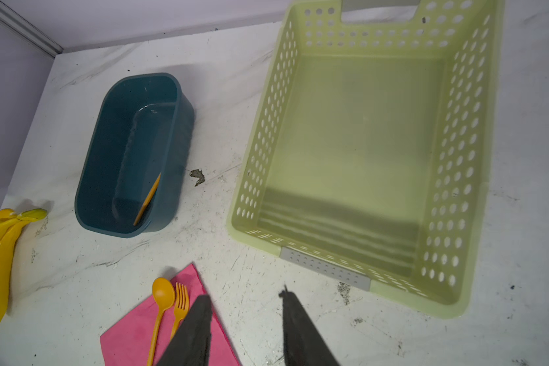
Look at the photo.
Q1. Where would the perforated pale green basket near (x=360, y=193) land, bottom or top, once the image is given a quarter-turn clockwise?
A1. bottom

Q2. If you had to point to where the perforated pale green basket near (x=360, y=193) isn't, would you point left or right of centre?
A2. left

